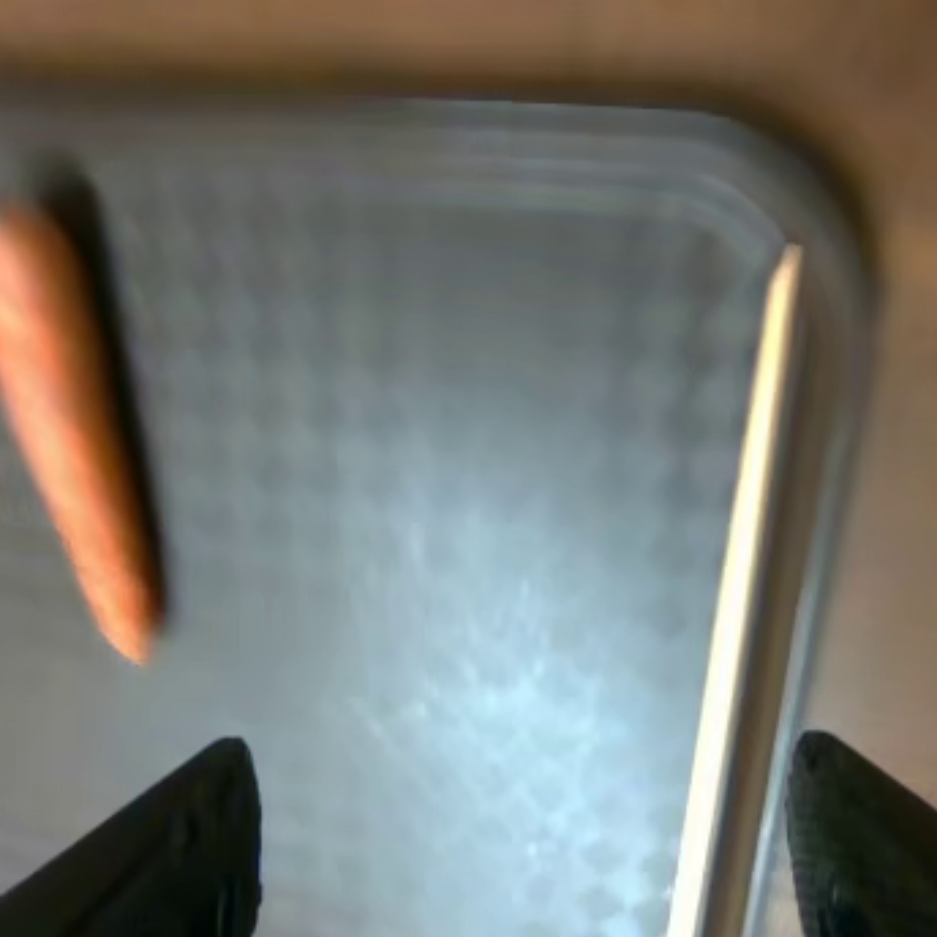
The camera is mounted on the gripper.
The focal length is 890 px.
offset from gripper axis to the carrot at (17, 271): 126 millimeters to the left, 28 millimeters up
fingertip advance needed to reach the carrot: 156 millimeters
